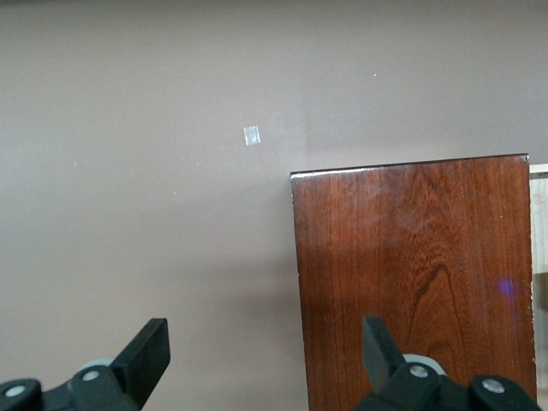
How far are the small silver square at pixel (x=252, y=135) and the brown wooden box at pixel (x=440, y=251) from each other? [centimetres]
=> 34.9 cm.
